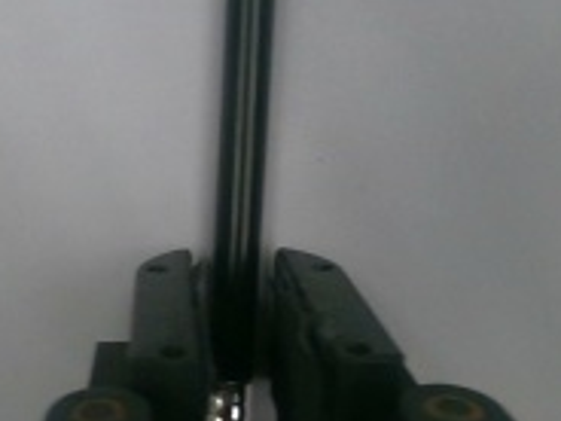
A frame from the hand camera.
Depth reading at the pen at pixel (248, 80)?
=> 10.6 cm
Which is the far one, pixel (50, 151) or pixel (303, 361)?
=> pixel (50, 151)
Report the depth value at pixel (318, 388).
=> 7.1 cm
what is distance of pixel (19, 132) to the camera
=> 10.2 cm
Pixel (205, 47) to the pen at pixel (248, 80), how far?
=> 0.9 cm
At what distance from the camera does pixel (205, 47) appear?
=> 10.6 cm
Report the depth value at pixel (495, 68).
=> 11.3 cm
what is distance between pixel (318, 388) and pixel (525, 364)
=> 5.9 cm
